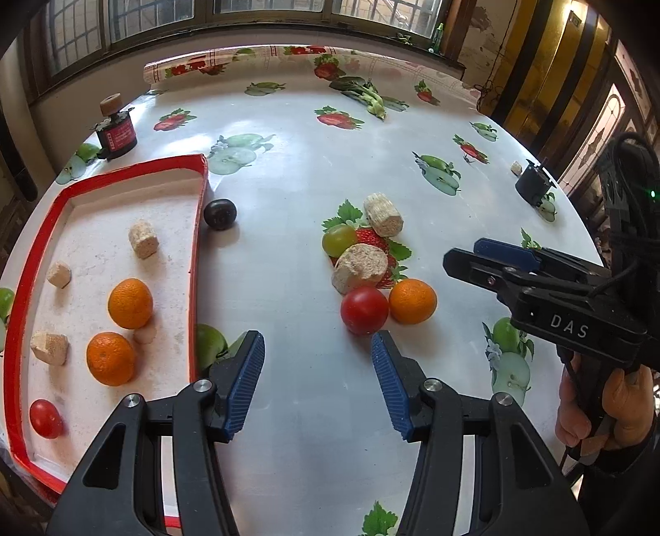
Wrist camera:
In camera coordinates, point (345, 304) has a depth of 16.3 centimetres.
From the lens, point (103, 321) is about 14.4 centimetres away.
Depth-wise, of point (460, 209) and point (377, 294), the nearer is point (377, 294).
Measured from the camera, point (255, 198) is 23.1 centimetres away.
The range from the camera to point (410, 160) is 30.9 centimetres.
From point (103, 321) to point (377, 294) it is 20.9 centimetres.
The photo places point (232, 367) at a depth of 8.7 centimetres.
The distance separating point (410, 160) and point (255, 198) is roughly 21.8 centimetres.
